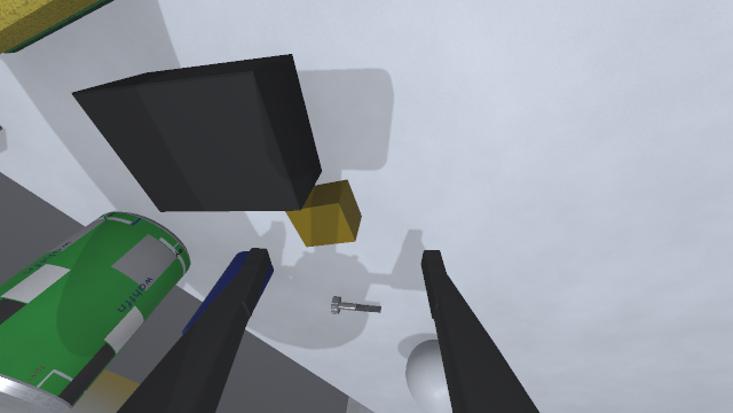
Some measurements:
> What is the true 3D distance from the box seen at (212, 134) to the spot at (258, 353)? In cm, please.
About 252.6 centimetres.
> Estimate the real-world distance between the spot at (556, 272) and the block seen at (328, 216). In cm, please.
About 15.6 centimetres.
> Would you say the block seen at (328, 216) lies more than 20 centimetres from where the camera is?
No.
> Depth order question: does the bolt seen at (351, 305) come after the can seen at (81, 308) going away from the camera?
Yes.
> Quick one: depth of the spot at (23, 221)? In cm, please.
About 148.0 centimetres.
